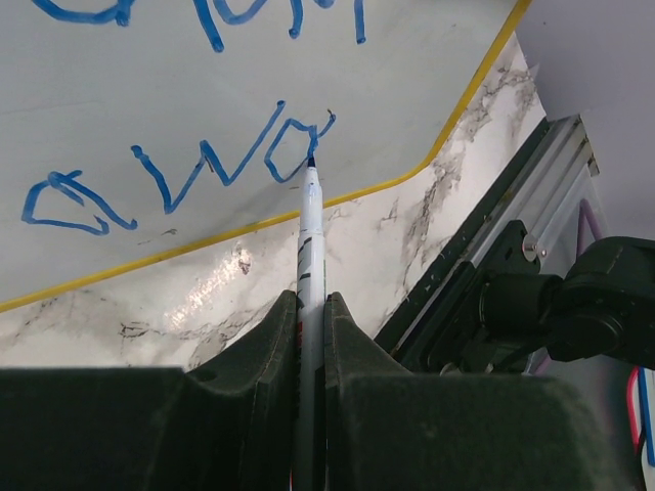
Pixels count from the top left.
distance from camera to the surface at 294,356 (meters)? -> The distance between the lens and the surface at 294,356 is 0.12 meters.
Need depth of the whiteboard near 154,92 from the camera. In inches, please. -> In camera coordinates, the whiteboard near 154,92 has a depth of 4 inches.
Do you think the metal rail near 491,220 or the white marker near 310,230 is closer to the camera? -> Between the white marker near 310,230 and the metal rail near 491,220, the nearer to the camera turns out to be the white marker.
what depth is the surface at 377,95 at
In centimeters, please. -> Along the camera's viewing axis, the surface at 377,95 is 14 centimeters out.
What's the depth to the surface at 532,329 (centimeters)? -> The camera sees the surface at 532,329 at a depth of 32 centimeters.
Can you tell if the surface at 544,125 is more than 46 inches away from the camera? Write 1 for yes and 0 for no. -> 0
